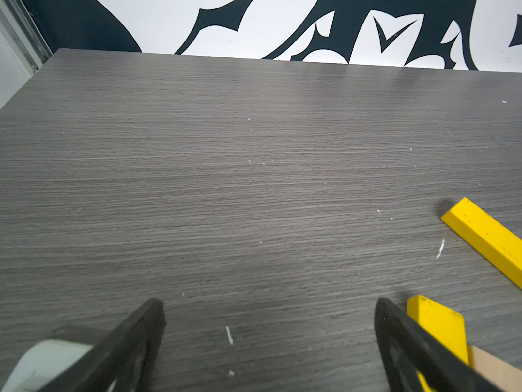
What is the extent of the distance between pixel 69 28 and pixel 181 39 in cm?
16.9

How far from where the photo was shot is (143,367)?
0.09 metres

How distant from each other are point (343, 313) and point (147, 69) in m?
0.39

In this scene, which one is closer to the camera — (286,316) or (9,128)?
(286,316)

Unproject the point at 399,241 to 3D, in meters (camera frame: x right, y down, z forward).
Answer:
(0.118, 0.036, 0.186)

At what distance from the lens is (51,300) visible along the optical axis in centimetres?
14.0

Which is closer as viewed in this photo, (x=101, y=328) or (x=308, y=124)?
(x=101, y=328)

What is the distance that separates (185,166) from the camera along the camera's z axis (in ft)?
0.70

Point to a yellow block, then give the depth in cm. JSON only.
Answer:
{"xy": [439, 325], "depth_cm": 13.7}

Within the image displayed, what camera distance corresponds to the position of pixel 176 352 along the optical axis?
131 millimetres

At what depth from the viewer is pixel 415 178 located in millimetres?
233

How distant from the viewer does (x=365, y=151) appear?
25.4cm

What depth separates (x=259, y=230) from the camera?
0.593ft

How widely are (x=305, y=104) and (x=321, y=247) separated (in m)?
0.21

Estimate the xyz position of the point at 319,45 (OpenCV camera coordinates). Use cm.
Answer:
(10.8, -25.9, 39.1)

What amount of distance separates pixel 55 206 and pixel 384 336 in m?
0.24

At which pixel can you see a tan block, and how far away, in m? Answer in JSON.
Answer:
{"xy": [497, 373], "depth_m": 0.126}

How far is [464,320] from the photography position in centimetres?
15.4
